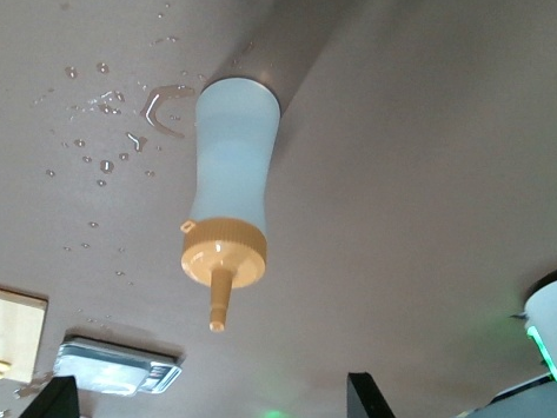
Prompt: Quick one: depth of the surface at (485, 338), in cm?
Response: Maybe 70.7 centimeters.

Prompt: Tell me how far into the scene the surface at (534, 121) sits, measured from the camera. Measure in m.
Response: Its depth is about 0.399 meters.

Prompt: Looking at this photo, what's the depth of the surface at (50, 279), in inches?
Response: The depth is 23.3 inches.

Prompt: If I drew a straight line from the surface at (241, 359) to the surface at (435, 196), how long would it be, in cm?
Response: Roughly 47.1 centimeters.

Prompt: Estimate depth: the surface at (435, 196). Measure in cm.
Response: Close to 46.7 centimeters.

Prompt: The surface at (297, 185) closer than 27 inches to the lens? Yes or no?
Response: yes

